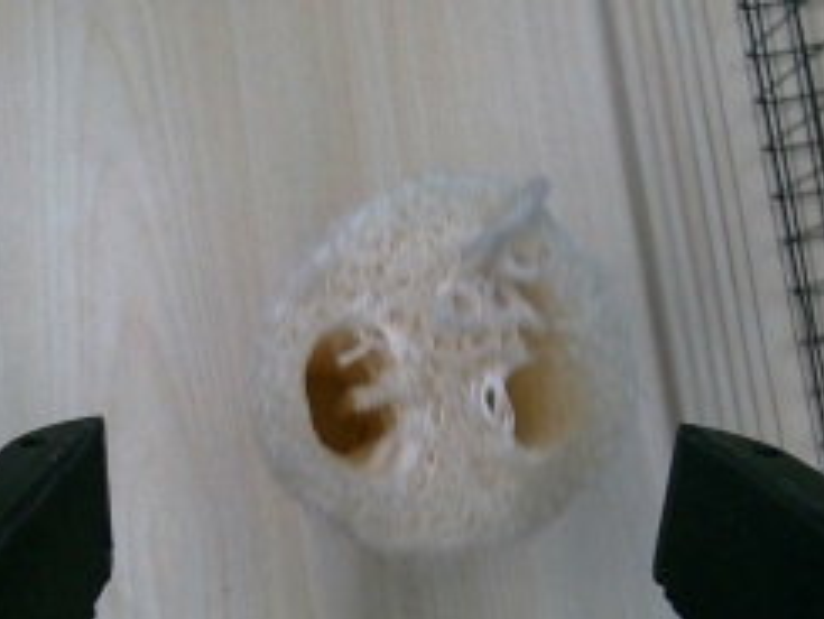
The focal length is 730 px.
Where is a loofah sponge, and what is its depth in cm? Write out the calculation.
Position in the image: (438, 378)
Endpoints: (438, 179), (438, 546)
Apparent size = 546 − 179 = 367 px
True size ≈ 6.0 cm
Distance from the camera = focal length × true size / apparent size = 730 × 6.0 / 367 = 11.9 cm
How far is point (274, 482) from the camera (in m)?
0.196
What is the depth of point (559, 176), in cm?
19.8
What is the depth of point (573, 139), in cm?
19.9
